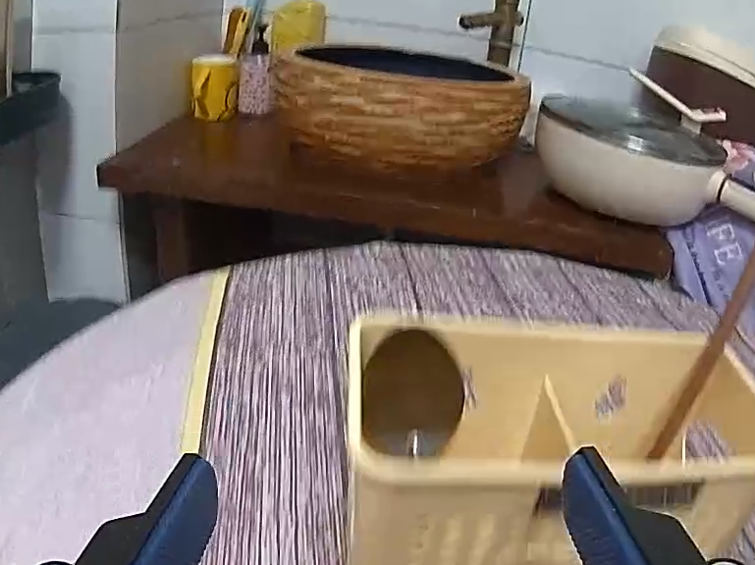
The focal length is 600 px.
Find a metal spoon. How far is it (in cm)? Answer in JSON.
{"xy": [411, 385], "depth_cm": 20.5}
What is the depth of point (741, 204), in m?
0.69
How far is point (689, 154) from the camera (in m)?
0.70
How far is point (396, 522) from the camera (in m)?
0.15
